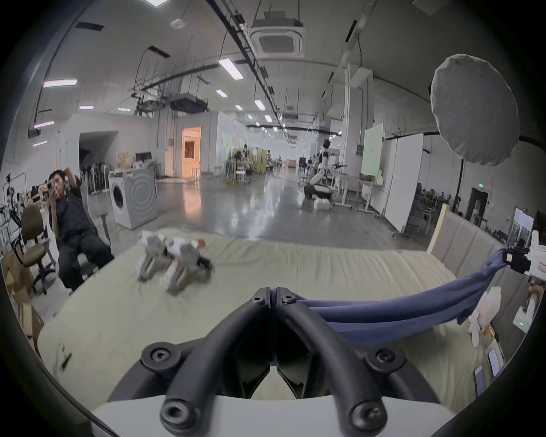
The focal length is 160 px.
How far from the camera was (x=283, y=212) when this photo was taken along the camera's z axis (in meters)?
2.977

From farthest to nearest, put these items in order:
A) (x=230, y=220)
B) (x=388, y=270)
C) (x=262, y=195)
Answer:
1. (x=262, y=195)
2. (x=230, y=220)
3. (x=388, y=270)

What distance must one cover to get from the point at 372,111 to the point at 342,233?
518.2 centimetres

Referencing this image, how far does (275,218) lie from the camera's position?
2684 mm

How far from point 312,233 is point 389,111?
666.1 cm

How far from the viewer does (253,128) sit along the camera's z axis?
252.73 inches

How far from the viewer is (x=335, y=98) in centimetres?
499.5

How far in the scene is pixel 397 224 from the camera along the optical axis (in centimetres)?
237.5

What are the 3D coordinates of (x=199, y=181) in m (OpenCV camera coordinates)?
(-2.733, -1.399, 5.468)

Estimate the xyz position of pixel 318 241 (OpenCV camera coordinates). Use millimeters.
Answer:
(578, 286, 1981)

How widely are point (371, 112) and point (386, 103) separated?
4.635 feet

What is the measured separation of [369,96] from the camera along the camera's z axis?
3991 mm

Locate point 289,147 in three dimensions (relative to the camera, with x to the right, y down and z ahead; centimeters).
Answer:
(68.7, -308.1, 647.6)

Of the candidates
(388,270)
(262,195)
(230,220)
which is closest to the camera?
(388,270)

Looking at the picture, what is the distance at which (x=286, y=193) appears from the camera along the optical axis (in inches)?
176.98

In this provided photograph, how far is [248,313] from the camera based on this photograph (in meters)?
0.074

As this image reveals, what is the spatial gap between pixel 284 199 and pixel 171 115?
6289 millimetres

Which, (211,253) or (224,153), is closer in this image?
(211,253)

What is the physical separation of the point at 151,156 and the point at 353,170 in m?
7.895

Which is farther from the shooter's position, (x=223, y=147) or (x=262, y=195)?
(x=223, y=147)

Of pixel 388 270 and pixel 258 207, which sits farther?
pixel 258 207

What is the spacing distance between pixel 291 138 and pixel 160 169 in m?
5.809

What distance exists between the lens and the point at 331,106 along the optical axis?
17.391ft
